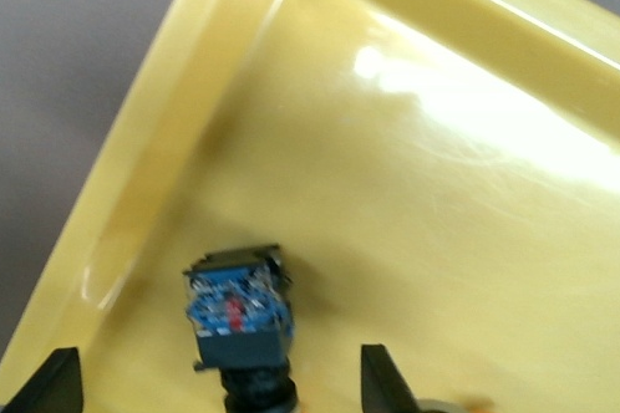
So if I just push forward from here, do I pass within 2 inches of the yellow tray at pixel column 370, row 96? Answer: No
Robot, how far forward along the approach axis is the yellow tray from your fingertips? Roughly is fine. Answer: 1 inch
